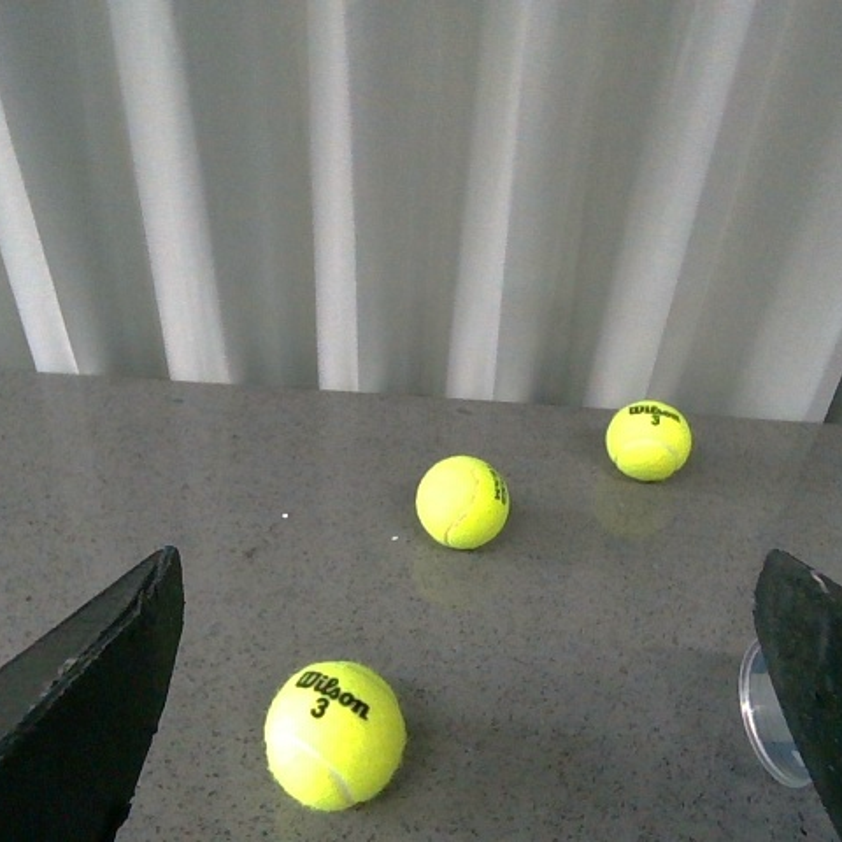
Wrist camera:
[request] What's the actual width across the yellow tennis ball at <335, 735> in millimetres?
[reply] 67
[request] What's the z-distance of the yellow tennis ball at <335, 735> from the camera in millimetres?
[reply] 323
